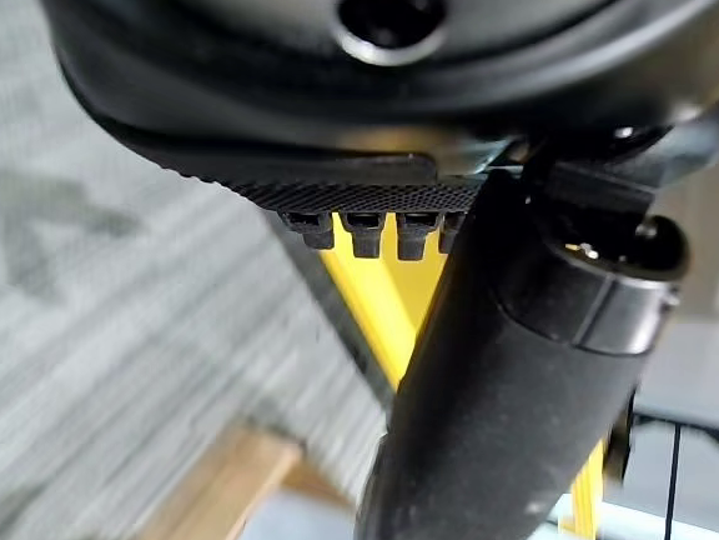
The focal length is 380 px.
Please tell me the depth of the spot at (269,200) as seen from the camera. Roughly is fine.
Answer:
92 mm.
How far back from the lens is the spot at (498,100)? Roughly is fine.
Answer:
48 mm.
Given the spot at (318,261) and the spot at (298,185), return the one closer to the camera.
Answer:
The spot at (298,185).
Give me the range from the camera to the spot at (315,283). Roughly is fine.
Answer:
994 mm.
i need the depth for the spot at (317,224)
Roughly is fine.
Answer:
130 mm.
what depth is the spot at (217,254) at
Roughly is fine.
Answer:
778 mm.
